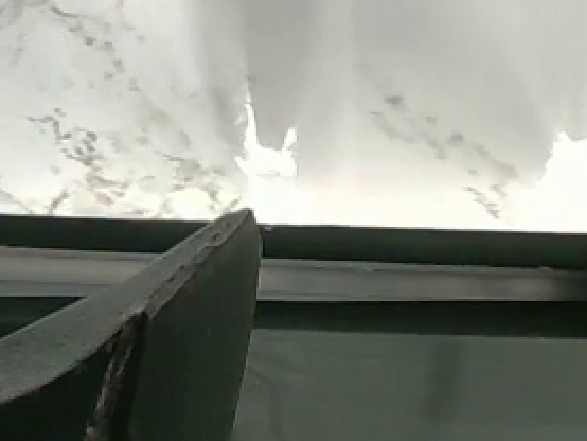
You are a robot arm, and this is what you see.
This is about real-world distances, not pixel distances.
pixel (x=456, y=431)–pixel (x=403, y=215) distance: 76 mm.
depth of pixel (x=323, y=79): 146 mm.
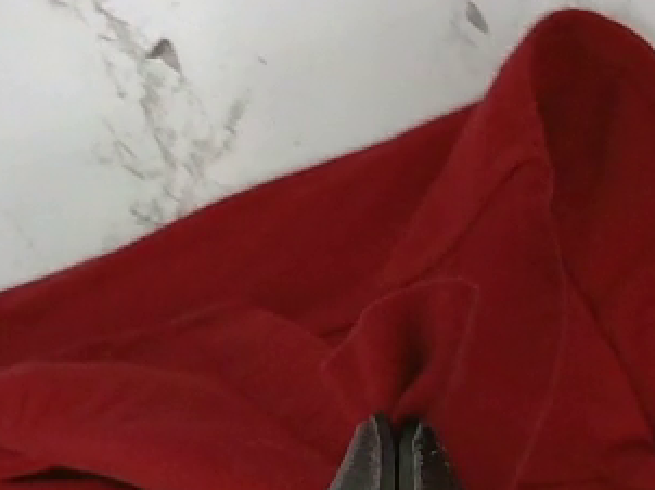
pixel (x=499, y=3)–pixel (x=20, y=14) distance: 208 mm.
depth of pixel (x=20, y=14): 391 mm.
